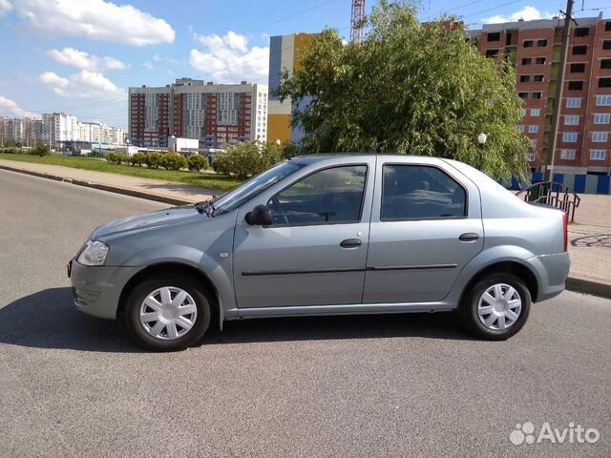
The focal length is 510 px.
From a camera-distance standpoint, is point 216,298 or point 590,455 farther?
point 216,298

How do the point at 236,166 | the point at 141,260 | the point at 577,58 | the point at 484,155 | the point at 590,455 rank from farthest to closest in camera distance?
the point at 577,58, the point at 236,166, the point at 484,155, the point at 141,260, the point at 590,455

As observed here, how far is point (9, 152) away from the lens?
209 feet

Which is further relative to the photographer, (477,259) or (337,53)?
(337,53)

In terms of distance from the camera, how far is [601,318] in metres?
5.41

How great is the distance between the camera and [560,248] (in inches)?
184

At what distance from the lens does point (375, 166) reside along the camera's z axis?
4.41 metres

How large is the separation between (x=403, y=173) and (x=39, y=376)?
10.7 ft

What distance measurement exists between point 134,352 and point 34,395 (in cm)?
86

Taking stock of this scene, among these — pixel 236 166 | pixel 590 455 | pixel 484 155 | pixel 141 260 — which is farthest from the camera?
pixel 236 166

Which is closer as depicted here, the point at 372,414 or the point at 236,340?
the point at 372,414

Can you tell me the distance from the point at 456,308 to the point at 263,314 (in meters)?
1.75

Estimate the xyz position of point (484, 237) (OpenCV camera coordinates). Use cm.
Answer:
(157, 7, 442)

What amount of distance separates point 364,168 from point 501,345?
1.99 meters

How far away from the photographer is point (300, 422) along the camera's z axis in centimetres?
308

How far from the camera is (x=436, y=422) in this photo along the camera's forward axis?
3.13 meters

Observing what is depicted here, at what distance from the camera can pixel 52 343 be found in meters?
4.15

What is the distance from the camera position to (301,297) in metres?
4.18

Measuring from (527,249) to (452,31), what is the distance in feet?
51.3

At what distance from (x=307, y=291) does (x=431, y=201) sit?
1.36m

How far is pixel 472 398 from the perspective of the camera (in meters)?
3.46

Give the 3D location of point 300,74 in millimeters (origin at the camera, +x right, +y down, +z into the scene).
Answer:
(-209, -6125, 20062)

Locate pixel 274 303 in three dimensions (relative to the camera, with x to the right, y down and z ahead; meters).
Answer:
(-0.26, 0.62, 4.18)
